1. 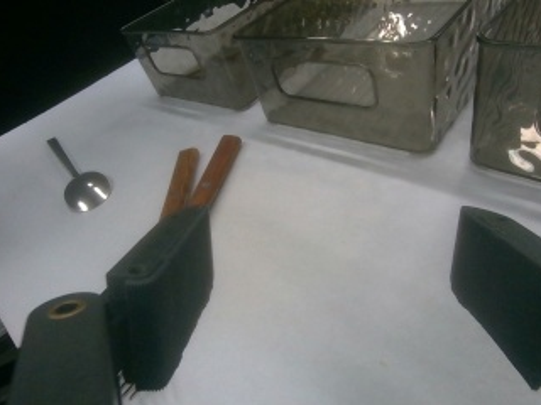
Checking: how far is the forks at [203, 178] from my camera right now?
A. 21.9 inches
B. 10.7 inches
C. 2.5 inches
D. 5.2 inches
B
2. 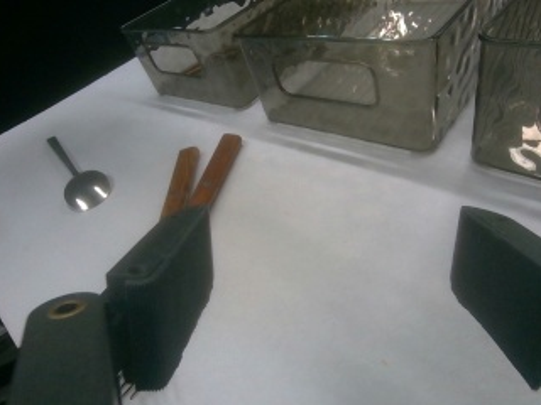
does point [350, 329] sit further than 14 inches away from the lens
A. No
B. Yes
A
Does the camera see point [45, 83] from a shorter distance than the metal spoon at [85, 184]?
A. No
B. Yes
A
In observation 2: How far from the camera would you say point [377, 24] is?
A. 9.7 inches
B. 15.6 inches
B
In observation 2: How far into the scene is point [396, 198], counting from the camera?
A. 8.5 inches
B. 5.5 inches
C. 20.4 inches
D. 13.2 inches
A
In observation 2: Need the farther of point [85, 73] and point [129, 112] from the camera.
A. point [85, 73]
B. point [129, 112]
A
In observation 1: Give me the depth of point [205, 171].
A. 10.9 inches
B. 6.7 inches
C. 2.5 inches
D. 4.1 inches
A
